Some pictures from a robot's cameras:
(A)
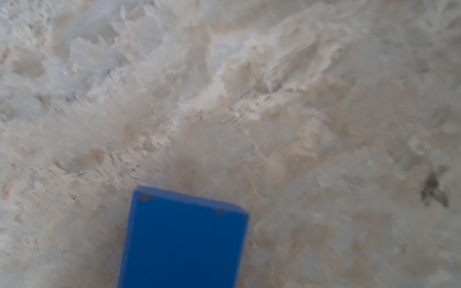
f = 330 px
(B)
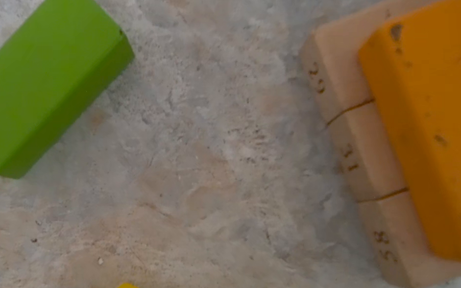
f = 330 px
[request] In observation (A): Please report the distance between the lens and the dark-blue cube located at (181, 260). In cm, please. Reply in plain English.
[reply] 8.0 cm.
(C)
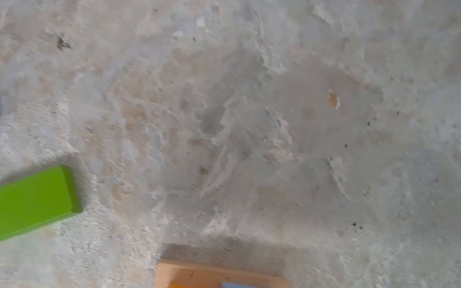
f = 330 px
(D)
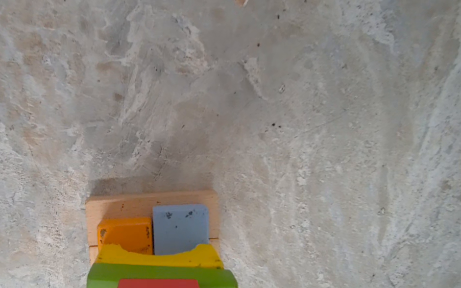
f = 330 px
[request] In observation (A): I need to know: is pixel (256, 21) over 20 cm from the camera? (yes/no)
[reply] no
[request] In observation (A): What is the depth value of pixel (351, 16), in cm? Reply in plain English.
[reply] Roughly 10.5 cm from the viewpoint.
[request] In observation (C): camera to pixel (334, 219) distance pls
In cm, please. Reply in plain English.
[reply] Approximately 20.9 cm.
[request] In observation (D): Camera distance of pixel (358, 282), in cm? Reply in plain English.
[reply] The depth is 22.4 cm.
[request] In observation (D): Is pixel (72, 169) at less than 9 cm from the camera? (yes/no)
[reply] no
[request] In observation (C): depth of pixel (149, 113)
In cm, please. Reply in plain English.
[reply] The depth is 20.8 cm.
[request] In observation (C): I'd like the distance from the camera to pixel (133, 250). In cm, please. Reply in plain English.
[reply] 19.2 cm or so.
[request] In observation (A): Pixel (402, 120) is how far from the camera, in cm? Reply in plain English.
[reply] The depth is 10.7 cm.
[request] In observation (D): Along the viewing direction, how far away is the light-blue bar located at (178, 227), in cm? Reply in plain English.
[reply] The light-blue bar located at (178, 227) sits about 16.7 cm away.
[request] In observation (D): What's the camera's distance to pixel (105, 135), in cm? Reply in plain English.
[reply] The camera is 18.5 cm from pixel (105, 135).
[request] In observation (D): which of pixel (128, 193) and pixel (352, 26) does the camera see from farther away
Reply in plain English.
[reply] Pixel (352, 26) is further away.
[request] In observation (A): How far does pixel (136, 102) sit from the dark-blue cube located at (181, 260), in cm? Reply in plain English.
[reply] About 4.3 cm apart.
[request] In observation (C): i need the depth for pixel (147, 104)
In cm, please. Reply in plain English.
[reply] About 20.9 cm.
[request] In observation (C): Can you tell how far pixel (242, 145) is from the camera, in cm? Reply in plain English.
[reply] The depth is 21.1 cm.
